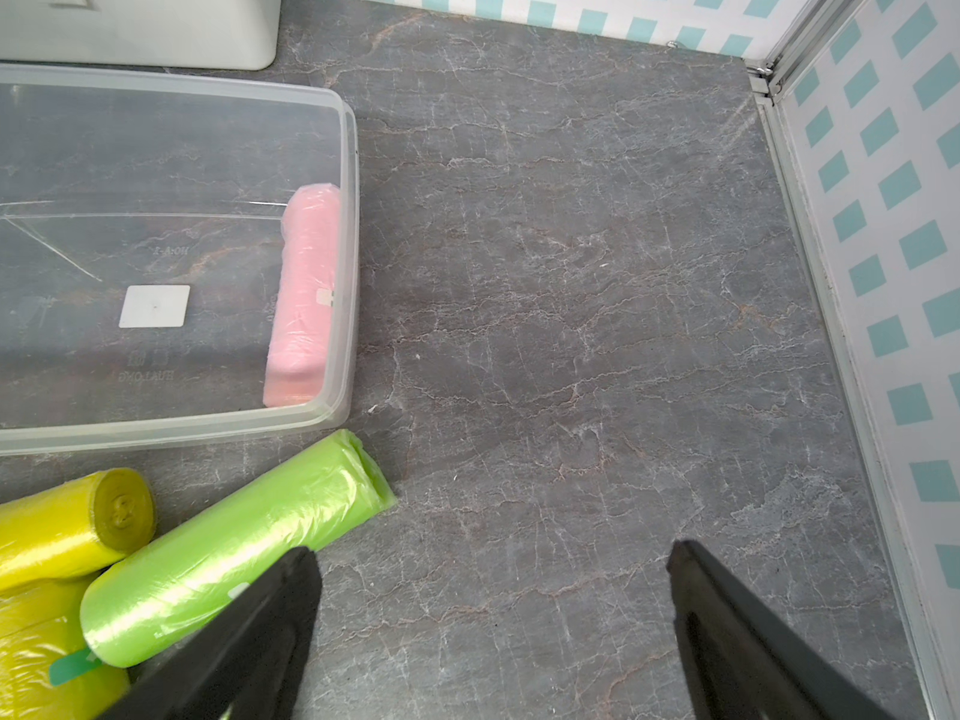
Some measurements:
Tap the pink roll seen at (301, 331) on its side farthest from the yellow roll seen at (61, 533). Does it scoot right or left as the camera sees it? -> left
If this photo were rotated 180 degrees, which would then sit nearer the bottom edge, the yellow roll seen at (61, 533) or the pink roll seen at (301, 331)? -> the pink roll
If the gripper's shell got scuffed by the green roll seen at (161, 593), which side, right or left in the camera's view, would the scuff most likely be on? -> left
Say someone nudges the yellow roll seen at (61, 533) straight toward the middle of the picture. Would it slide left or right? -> right
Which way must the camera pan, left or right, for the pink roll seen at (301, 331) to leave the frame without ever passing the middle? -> right
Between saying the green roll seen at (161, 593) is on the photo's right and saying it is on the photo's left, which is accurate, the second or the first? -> the second
